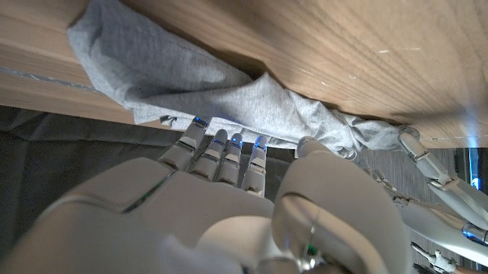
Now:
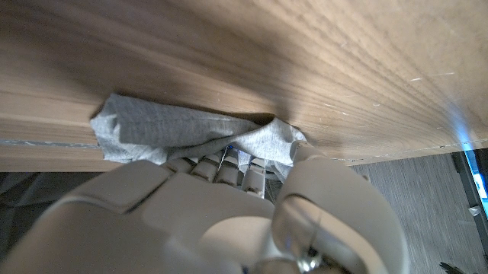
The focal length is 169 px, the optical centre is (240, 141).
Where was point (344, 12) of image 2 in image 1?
out of view
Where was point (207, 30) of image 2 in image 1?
out of view
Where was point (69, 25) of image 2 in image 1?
out of view
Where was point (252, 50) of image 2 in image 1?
out of view
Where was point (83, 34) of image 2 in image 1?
out of view
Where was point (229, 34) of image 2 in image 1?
out of view
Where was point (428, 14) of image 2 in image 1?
out of view
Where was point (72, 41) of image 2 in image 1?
out of view
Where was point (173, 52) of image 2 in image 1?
out of view
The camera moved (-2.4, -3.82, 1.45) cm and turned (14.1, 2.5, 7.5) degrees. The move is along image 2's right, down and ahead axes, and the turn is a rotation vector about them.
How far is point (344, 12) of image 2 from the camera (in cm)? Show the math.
Same point in image 1: out of view, so can't triangulate
Depth ≈ 6.6 cm
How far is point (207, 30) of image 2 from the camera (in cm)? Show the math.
Same point in image 1: out of view, so can't triangulate
Depth ≈ 6.8 cm
